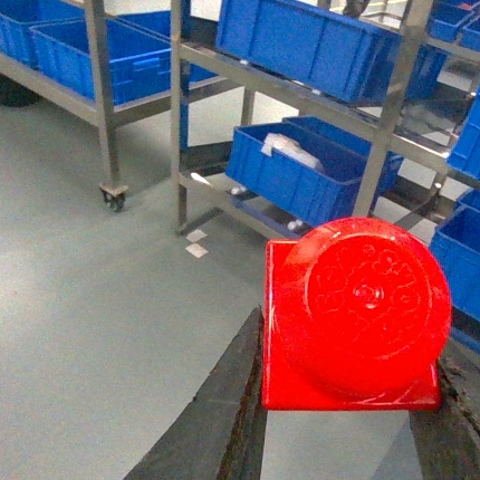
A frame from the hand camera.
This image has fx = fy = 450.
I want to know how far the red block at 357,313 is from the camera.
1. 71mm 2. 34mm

1

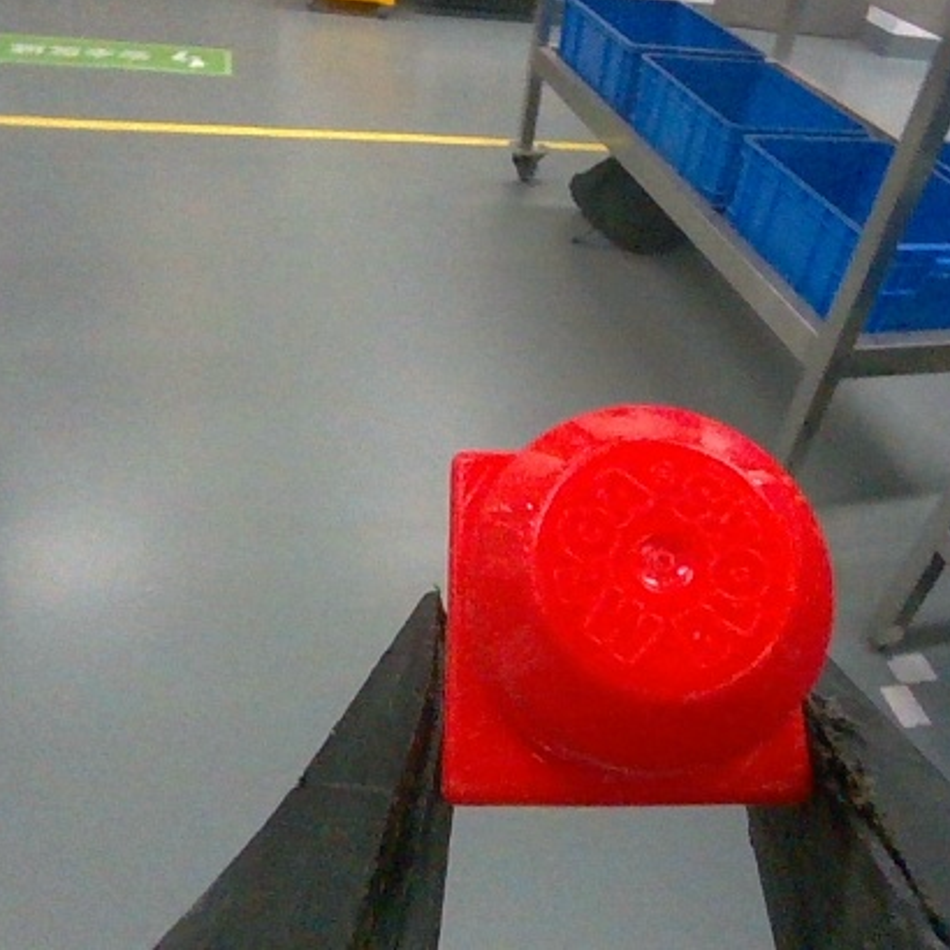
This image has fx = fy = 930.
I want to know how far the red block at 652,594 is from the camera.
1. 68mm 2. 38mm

1

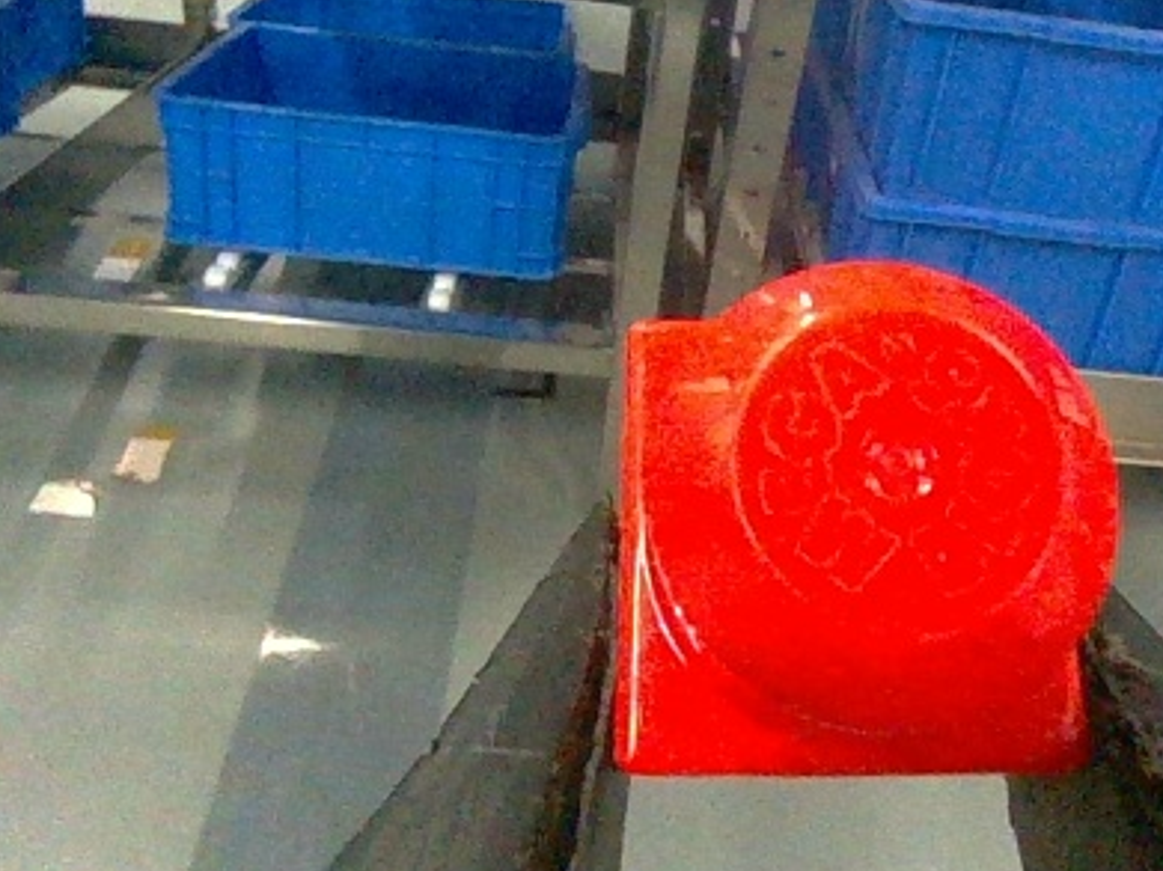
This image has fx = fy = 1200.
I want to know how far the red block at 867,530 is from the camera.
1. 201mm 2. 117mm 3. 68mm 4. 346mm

3

